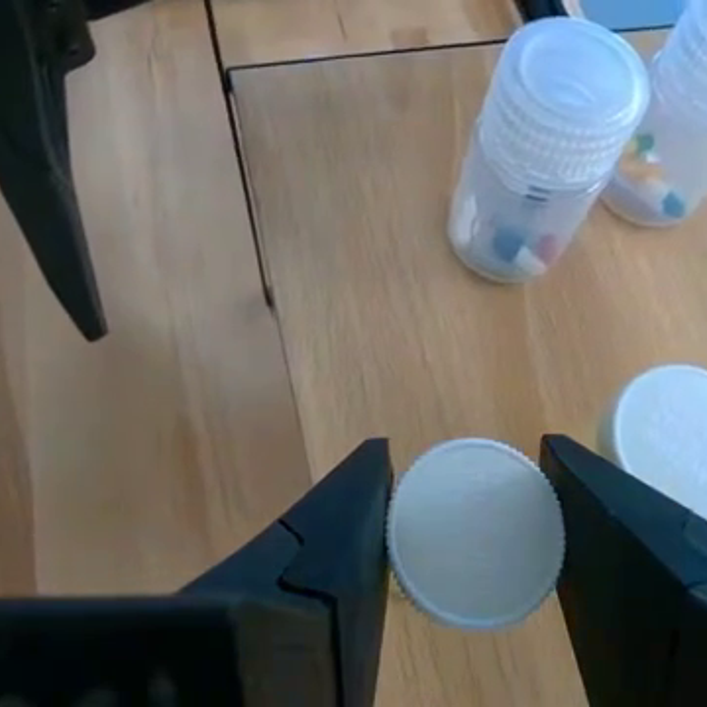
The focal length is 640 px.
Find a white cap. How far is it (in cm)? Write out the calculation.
Position in the image: (474, 529)
Edge pixels: (475, 440), (475, 629)
Span in the image = 629 − 440 = 189 px
Actual span ≈ 2.5 cm
Distance from the camera = focal length × actual span / span in the image = 640 × 2.5 / 189 = 8.5 cm
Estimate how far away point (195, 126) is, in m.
0.36
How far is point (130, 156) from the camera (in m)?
0.35
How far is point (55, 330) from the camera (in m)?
0.30
